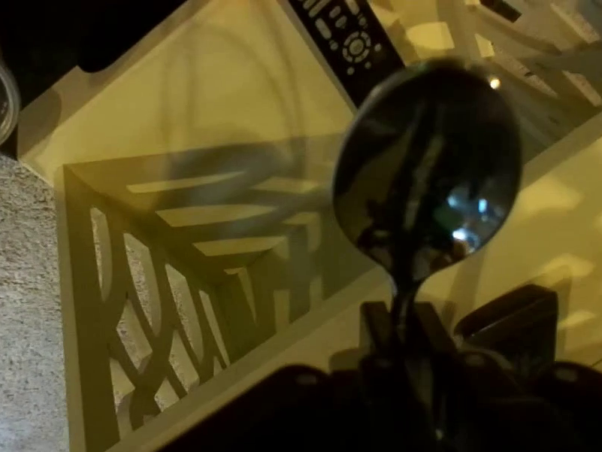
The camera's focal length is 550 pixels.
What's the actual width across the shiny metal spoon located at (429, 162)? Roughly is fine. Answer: Around 0.05 m across.
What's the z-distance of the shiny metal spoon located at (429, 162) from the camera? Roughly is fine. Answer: Approximately 0.13 m.
